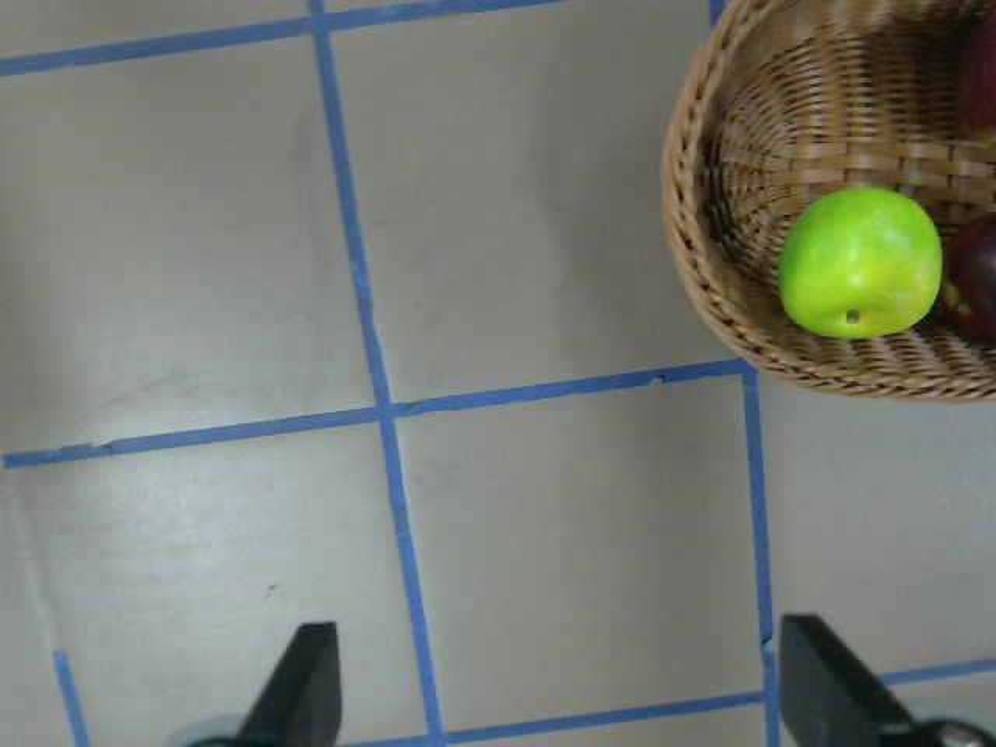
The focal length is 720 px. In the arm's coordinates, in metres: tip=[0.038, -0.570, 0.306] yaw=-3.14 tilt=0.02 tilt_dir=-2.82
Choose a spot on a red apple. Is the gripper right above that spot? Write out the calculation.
Red apple: pixel (970, 256)
Going straight down, the gripper lands at: (510, 413)
Gap right in the image ≈ 0.265 m
Gap up in the image ≈ 0.093 m
Image right, in the arm's axes = (cos(yaw), sin(yaw)) = (cos(-3.14), sin(-3.14)) = (-1.000, -0.002)
Image up, in the arm's axes = (-sin(yaw), cos(yaw)) = (0.002, -1.000)
Move = gap right · image right + gap up · image up = 0.265 · (-1.000, -0.002) + 0.093 · (0.002, -1.000) = (-0.265, -0.094) m
Goal = tip + move = (0.038, -0.570) + (-0.265, -0.094) = (-0.227, -0.664) m
Length of the move = √((-0.265)² + (-0.094)²) = 0.281 m
Lined up (within 0.02 m)? 0.281 ≥ 0.02, so no
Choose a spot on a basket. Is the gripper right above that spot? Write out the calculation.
Basket: pixel (811, 100)
Going straight down, the gripper lands at: (510, 413)
Gap right in the image ≈ 0.181 m
Gap up in the image ≈ 0.187 m
Image right, in the arm's axes = (cos(yaw), sin(yaw)) = (cos(-3.14), sin(-3.14)) = (-1.000, -0.002)
Image up, in the arm's axes = (-sin(yaw), cos(yaw)) = (0.002, -1.000)
Move = gap right · image right + gap up · image up = 0.181 · (-1.000, -0.002) + 0.187 · (0.002, -1.000) = (-0.181, -0.187) m
Goal = tip + move = (0.038, -0.570) + (-0.181, -0.187) = (-0.143, -0.757) m
Length of the move = √((-0.181)² + (-0.187)²) = 0.260 m
Lined up (within 0.02 m)? 0.260 ≥ 0.02, so no
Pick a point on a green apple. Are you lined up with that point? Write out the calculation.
Green apple: pixel (859, 265)
Going straight down, the gripper lands at: (510, 413)
Gap right in the image ≈ 0.177 m
Gap up in the image ≈ 0.087 m
Image right, in the arm's axes = (cos(yaw), sin(yaw)) = (cos(-3.14), sin(-3.14)) = (-1.000, -0.002)
Image up, in the arm's axes = (-sin(yaw), cos(yaw)) = (0.002, -1.000)
Move = gap right · image right + gap up · image up = 0.177 · (-1.000, -0.002) + 0.087 · (0.002, -1.000) = (-0.177, -0.087) m
Goal = tip + move = (0.038, -0.570) + (-0.177, -0.087) = (-0.139, -0.657) m
Length of the move = √((-0.177)² + (-0.087)²) = 0.197 m
Lined up (within 0.02 m)? 0.197 ≥ 0.02, so no
